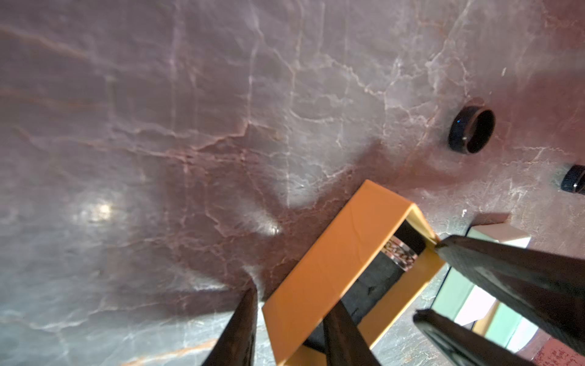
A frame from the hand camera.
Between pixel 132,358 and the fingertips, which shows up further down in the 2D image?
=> Pixel 132,358
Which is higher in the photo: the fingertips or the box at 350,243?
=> The box at 350,243
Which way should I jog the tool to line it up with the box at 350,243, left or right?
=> Right
